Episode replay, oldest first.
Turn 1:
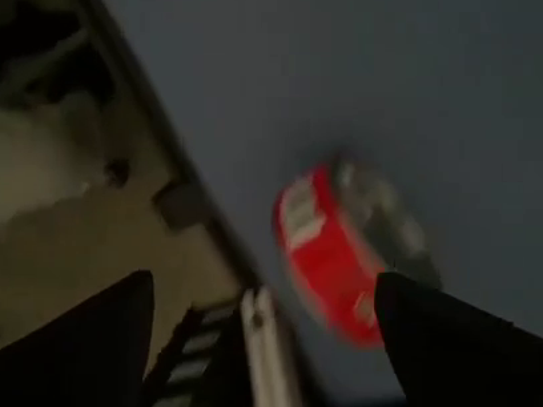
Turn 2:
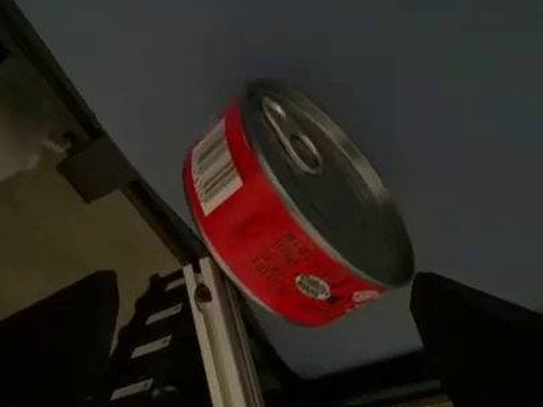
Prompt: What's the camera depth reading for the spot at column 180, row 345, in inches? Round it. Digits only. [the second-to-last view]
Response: 19

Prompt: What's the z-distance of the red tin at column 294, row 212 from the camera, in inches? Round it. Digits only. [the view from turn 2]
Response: 5

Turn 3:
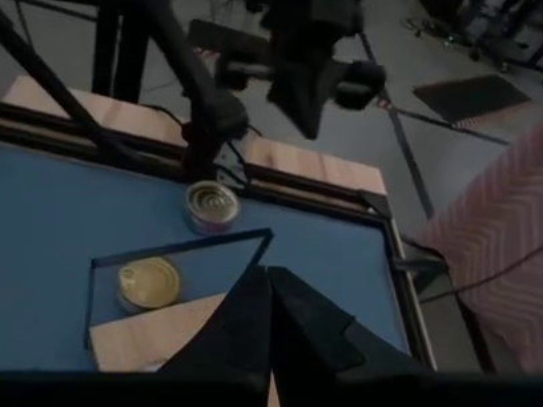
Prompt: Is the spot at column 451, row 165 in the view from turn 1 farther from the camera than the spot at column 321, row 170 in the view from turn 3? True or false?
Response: False

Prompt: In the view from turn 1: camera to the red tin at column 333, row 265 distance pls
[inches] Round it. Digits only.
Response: 7

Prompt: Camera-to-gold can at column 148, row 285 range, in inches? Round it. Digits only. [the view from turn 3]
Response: 22

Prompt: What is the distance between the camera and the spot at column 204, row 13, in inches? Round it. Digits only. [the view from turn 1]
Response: 8

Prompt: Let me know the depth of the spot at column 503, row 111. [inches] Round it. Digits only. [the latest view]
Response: 145

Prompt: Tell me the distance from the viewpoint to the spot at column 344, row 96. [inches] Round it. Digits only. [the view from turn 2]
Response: 7

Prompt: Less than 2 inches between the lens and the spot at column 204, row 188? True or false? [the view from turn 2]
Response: False

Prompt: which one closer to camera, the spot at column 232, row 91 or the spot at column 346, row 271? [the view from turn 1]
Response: spot at column 346, row 271

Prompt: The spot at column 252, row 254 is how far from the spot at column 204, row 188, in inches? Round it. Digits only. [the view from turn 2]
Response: 1

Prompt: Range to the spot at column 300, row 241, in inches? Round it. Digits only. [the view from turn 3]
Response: 29

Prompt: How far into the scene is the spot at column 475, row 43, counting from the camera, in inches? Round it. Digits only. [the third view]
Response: 172

